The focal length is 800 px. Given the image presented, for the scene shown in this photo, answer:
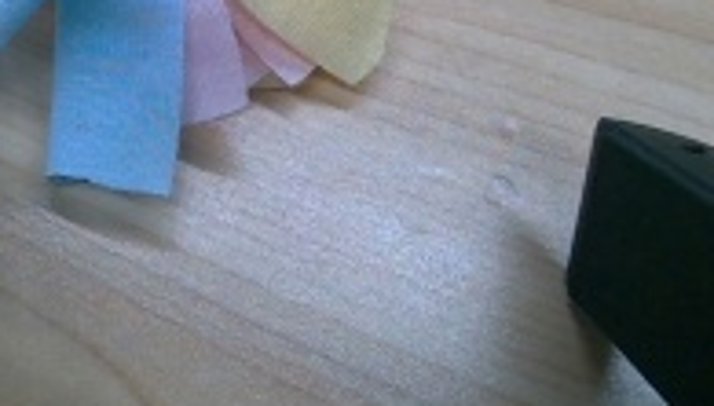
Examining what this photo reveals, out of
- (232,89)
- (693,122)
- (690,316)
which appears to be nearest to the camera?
(690,316)

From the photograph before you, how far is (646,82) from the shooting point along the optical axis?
124 mm

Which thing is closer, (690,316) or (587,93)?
(690,316)

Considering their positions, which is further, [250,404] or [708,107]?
[708,107]

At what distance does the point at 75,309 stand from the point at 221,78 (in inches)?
1.37

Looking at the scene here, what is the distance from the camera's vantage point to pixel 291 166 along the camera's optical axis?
0.357 ft

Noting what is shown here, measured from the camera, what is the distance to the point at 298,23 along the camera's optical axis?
10.6 centimetres

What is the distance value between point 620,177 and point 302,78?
42 mm

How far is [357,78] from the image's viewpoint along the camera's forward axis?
113 millimetres

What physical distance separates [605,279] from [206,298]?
4.6cm

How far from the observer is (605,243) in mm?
92

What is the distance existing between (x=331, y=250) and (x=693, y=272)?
4.2 cm

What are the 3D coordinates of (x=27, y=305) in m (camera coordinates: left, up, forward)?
(0.041, -0.013, 0.095)

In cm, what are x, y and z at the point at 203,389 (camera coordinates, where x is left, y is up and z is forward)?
(1.9, -2.2, 9.6)

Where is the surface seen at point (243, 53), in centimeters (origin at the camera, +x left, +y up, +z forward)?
(1.5, 2.0, 10.5)

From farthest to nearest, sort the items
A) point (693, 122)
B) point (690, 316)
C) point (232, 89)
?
point (693, 122) → point (232, 89) → point (690, 316)

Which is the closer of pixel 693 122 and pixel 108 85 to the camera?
pixel 108 85

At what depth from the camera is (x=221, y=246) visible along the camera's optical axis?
103 mm

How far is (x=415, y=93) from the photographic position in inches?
4.60

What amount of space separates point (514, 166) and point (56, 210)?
0.062 metres

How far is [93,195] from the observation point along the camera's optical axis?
10.2 centimetres

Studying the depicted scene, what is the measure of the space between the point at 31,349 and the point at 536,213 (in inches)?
2.67

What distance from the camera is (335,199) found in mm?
108
